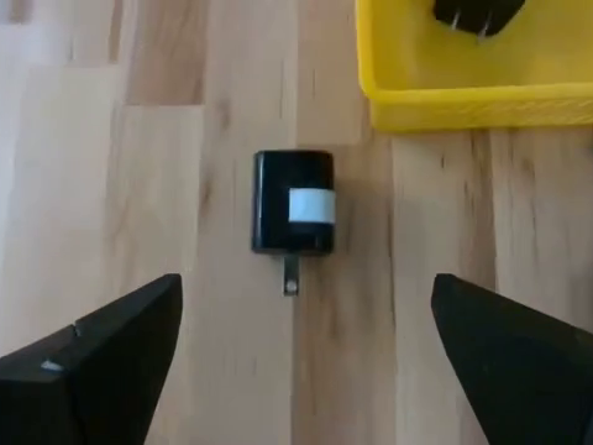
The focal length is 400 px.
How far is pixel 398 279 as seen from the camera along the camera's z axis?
178mm

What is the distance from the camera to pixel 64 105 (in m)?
0.193

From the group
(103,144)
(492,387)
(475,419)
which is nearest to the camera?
(492,387)

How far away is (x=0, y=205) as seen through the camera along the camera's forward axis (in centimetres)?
18.5

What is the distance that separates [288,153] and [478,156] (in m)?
0.093

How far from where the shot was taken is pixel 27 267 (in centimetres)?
18.0

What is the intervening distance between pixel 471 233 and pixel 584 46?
107 mm

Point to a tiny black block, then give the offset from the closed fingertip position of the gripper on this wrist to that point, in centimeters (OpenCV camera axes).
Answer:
(294, 219), offset (-0.7, -2.1, 4.2)

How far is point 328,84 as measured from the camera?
0.194 m

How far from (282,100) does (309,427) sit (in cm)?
14.8

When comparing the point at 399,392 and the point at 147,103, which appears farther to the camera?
the point at 147,103

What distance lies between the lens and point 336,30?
7.83 inches

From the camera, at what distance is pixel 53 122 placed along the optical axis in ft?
0.629

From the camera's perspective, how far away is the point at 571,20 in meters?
0.197

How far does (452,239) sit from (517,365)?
0.361 feet

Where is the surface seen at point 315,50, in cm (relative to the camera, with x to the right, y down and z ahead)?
(0.9, -8.5, 19.7)

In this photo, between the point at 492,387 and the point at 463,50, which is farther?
the point at 463,50

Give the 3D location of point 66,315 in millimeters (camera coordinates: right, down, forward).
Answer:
(-105, 42, 176)
